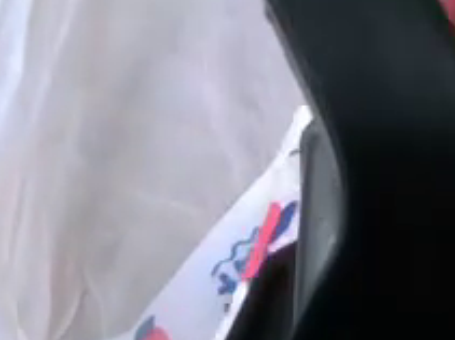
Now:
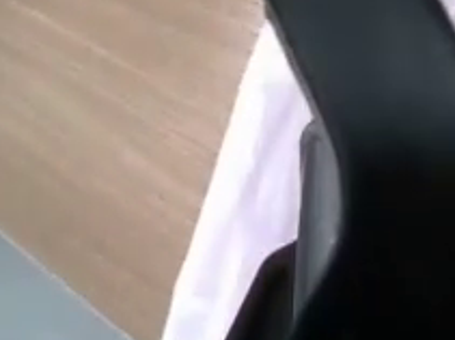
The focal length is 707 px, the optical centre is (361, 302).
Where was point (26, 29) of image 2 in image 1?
out of view
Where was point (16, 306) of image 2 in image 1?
out of view
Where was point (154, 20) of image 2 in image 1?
out of view
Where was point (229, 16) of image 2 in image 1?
out of view
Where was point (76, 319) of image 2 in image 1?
hidden
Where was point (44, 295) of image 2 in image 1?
out of view
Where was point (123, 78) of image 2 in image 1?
out of view
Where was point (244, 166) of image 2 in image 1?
out of view
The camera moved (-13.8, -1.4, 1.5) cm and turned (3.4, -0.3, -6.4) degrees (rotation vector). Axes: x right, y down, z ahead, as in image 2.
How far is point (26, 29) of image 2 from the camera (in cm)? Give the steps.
In image 1: out of view, so can't triangulate
Estimated depth: about 48.6 cm
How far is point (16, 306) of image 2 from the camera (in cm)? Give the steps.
In image 1: out of view, so can't triangulate
Estimated depth: about 155.9 cm
